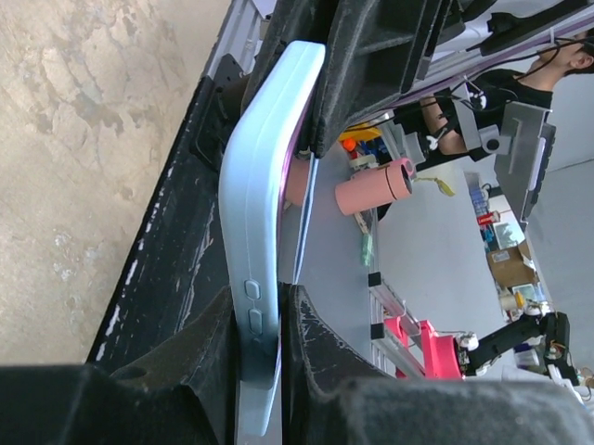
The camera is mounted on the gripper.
Input: How far off is pixel x=544, y=239 from whoever took this picture (cm)? Answer in JSON.
Output: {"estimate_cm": 285.9}
Input: Is the distance from the camera to pixel x=71, y=425 smaller than the distance from the camera to pixel x=4, y=130? Answer in JSON.
Output: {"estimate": true}
Input: Compared with pixel x=21, y=108, is pixel x=120, y=52 closer to the camera? Answer in JSON.
Output: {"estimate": false}
Input: As seen in the photo, which lies farther from the camera: pixel x=298, y=148 or pixel x=104, y=68? Answer in JSON.
Output: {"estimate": "pixel x=104, y=68"}
Input: For the log: distance between pixel x=298, y=148 and pixel x=544, y=239 (cm)? Answer in JSON.
Output: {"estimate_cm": 325.5}
